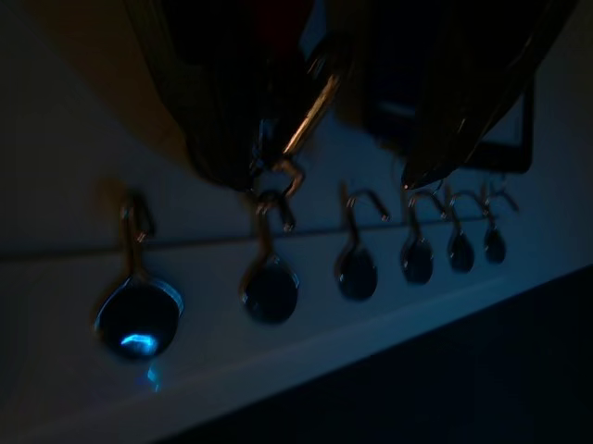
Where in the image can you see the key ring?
(315, 110)

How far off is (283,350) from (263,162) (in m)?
0.064

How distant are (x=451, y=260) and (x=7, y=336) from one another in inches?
7.03

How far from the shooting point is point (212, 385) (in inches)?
4.34

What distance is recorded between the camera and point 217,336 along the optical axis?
0.111 m

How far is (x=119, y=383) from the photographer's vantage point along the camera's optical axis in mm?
95

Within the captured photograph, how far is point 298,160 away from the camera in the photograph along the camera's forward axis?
0.428 ft

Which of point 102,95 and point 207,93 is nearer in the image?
point 207,93

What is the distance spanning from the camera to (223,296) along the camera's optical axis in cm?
11.3

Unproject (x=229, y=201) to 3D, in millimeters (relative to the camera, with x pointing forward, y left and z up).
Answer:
(115, 21, 10)

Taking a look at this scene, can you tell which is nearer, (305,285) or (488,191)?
(305,285)

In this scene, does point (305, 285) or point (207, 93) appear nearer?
point (207, 93)

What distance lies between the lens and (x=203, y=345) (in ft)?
0.356

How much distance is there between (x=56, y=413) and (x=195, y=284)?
4.5cm

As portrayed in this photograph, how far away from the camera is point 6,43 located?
0.271ft

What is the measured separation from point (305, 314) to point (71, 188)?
8.3cm

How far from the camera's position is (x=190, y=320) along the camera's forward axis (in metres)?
0.106

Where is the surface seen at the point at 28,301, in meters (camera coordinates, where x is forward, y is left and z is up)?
(0.084, 0.063, -0.016)
